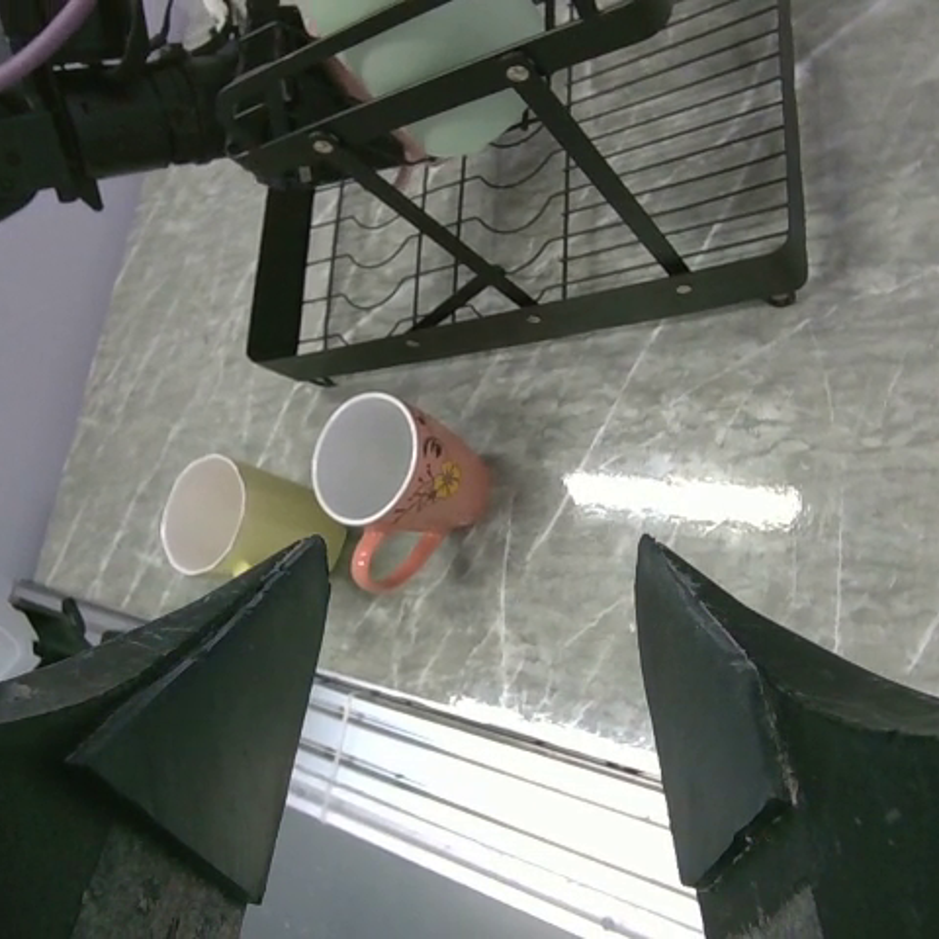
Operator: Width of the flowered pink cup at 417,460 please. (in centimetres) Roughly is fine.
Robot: 11
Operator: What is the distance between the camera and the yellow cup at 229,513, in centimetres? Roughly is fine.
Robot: 54
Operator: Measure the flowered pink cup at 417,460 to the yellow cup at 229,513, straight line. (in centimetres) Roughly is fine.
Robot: 18
